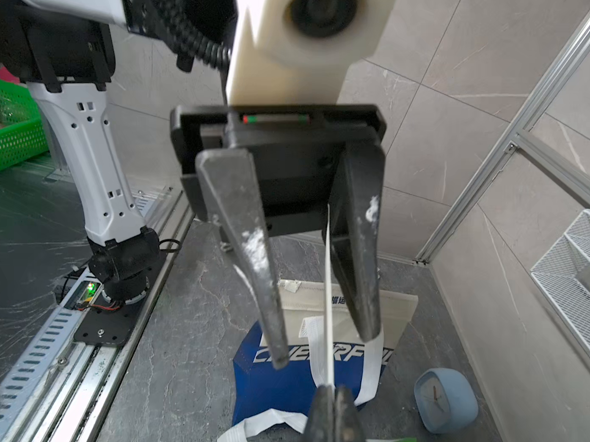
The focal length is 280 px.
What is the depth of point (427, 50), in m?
0.606
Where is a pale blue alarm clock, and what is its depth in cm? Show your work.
Location: (444, 393)
Opposite edges: (418, 409), (471, 389)
Apparent size = sqrt((471 - 418)^2 + (409 - 389)^2) = 57 px
Physical size ≈ 10.6 cm
Distance from the camera = focal length * physical size / apparent size = 280 * 10.6 / 57 = 52.1 cm
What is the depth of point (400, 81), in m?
0.639
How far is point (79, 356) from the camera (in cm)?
42.6
